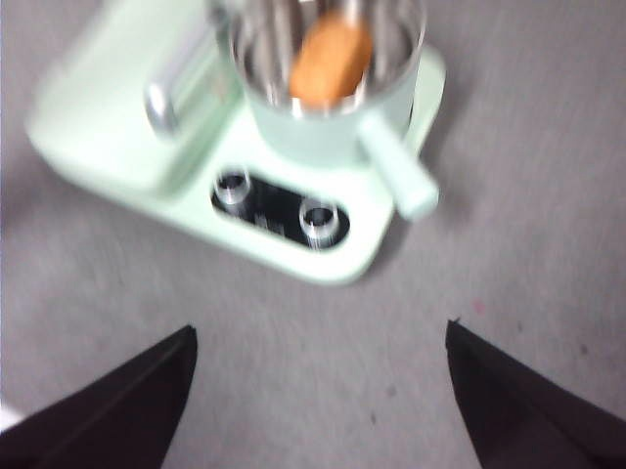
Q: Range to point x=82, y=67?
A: 17.6 inches
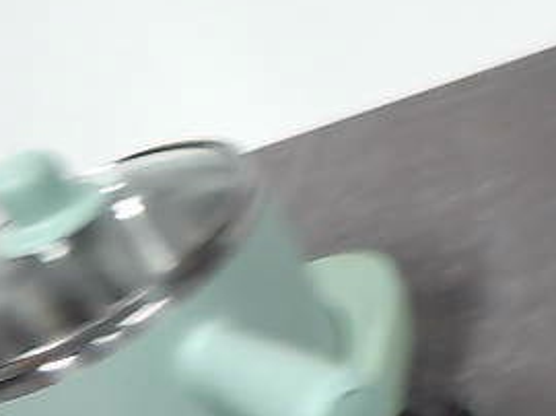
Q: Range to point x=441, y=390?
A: 17.3 inches
